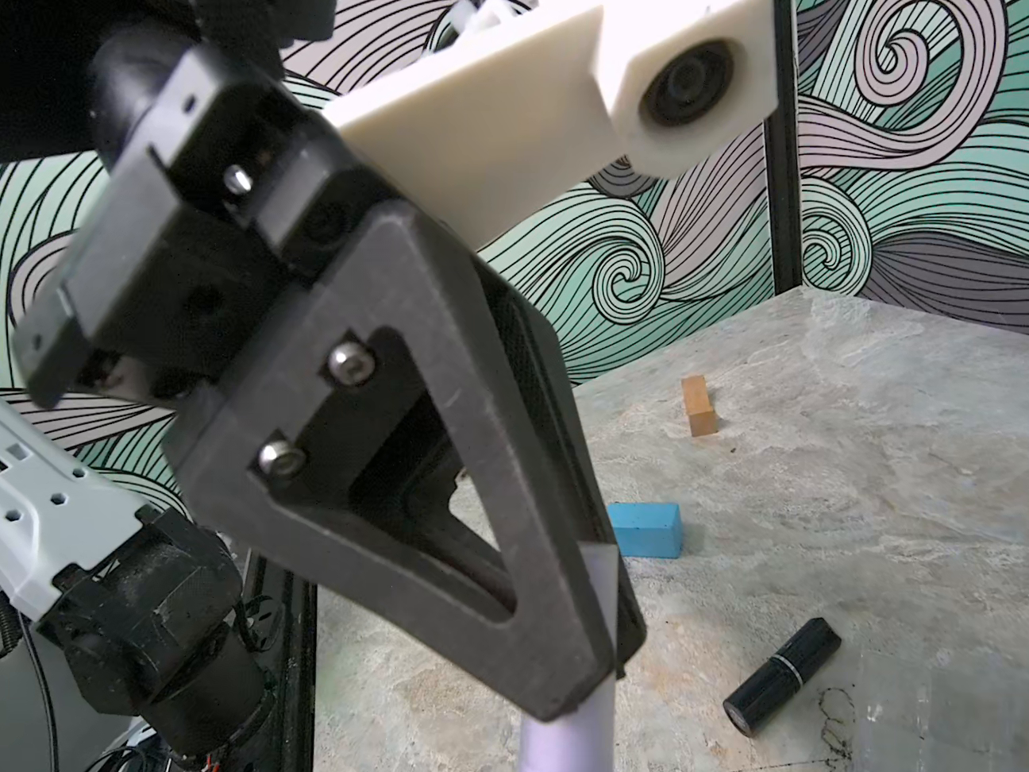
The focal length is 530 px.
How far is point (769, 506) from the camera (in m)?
0.36
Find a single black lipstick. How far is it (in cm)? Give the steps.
Location: (784, 673)
Endpoints: (733, 724), (831, 626)
Apparent size = sqrt((831 - 733)**2 + (724 - 626)**2) = 139 px
Actual size ~ 7.1 cm
Depth = focal length * actual size / apparent size = 530 * 7.1 / 139 = 27.1 cm
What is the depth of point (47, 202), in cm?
43.3
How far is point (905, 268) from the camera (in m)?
0.58
